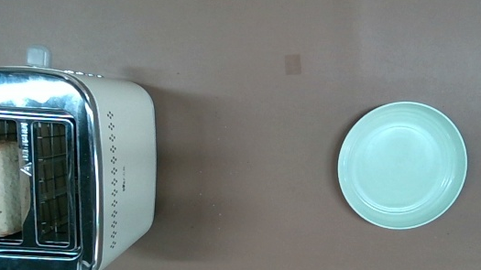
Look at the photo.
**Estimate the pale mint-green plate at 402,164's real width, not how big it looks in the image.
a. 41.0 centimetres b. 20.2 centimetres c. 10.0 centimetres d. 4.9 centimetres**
b. 20.2 centimetres

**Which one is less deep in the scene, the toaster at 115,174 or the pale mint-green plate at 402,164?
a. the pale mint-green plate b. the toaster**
b. the toaster

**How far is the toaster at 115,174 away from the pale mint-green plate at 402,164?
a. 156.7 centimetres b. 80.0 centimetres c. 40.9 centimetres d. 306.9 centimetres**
c. 40.9 centimetres

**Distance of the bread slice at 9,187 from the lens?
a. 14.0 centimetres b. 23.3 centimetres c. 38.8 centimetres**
c. 38.8 centimetres

